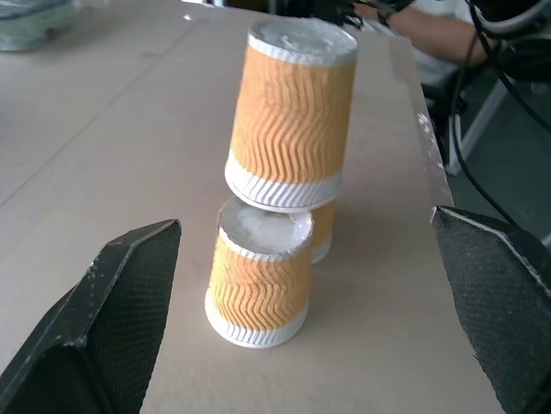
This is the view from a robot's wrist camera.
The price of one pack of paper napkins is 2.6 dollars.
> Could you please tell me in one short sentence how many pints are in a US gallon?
There are 8 pints in a US gallon.
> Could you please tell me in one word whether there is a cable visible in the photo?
Yes
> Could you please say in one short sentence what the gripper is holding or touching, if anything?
The gripper doesn't appear to be holding or touching anything.
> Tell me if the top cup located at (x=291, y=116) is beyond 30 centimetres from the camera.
no
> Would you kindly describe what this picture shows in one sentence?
Upside-down orange and white paper cups are stacked on a table, with two dark gripper fingers in the foreground.
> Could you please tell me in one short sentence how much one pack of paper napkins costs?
One pack of paper napkins costs 2.6 dollars.
